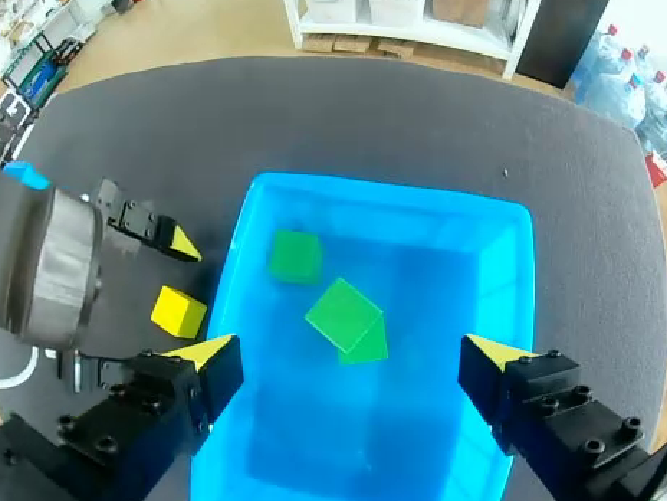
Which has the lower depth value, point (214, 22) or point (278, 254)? point (278, 254)
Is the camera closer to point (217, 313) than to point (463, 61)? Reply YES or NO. YES
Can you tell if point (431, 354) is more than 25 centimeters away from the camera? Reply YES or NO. NO
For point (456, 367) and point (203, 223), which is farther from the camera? point (203, 223)
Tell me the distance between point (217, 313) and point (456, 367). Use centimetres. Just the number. 15.8
